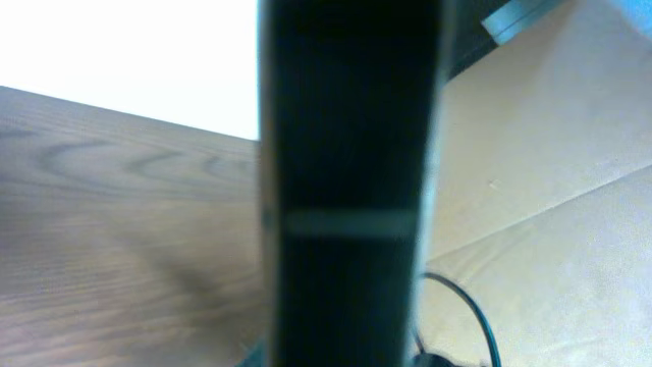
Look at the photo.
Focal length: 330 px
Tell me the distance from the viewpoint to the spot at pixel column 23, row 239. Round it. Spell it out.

thirty-four centimetres

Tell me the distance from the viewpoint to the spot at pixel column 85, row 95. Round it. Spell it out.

forty-six centimetres

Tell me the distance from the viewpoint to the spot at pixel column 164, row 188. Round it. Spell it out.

fifty-one centimetres

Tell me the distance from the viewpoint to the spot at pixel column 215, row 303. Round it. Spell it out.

forty-eight centimetres

